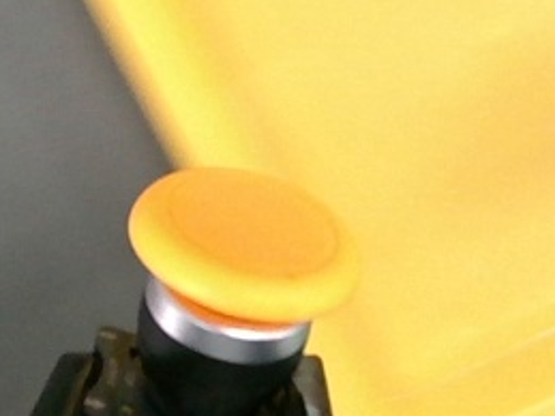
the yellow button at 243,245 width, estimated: 1.5 inches
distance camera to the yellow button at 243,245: 5.3 inches
